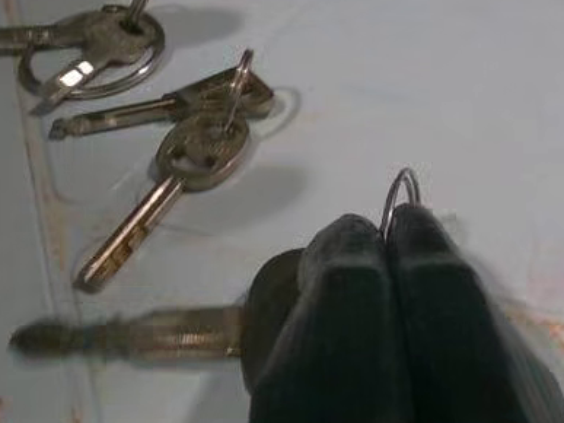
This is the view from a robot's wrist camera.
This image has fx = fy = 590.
<question>How far off is the spot at (3, 50) from whoever took this picture? Reply in plain English.</question>
<answer>I'd say 0.187 meters.</answer>
<question>The spot at (535, 174) or the spot at (187, 409), which one's closer? Reply in plain English.</question>
<answer>It's the spot at (187, 409).</answer>
<question>I'd like the distance from the camera to the spot at (104, 99). Reply in plain English.</question>
<answer>Roughly 0.169 meters from the viewpoint.</answer>
